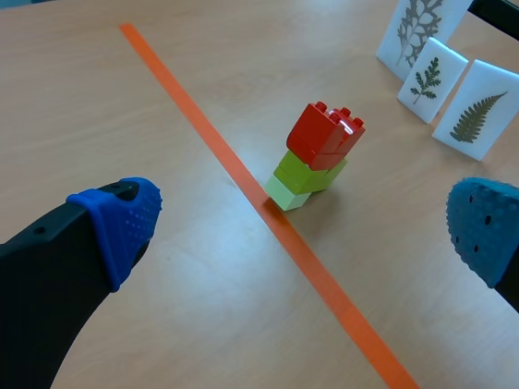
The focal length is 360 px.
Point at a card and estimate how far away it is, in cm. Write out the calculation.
Location: (492, 93)
Opposite edges: (461, 152), (507, 71)
Size in the image = √((507 − 461)² + (152 − 71)²) = 93 px
Real size ≈ 10.8 cm
Depth = focal length × real size / size in the image = 360 × 10.8 / 93 = 41.8 cm
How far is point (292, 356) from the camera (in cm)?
27.4
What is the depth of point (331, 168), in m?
0.333
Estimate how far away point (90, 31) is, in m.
0.483
